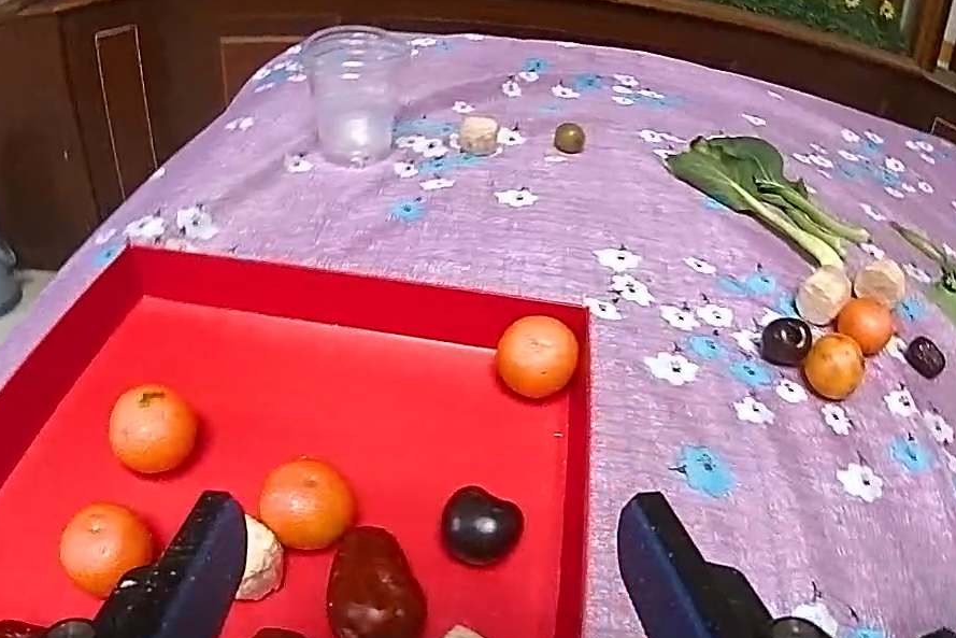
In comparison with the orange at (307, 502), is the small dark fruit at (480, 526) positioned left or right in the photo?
right

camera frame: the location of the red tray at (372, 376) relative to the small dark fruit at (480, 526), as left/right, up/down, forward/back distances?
left 4.3 centimetres, up 4.5 centimetres, forward 8.1 centimetres

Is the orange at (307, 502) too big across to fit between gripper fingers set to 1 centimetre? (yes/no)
yes

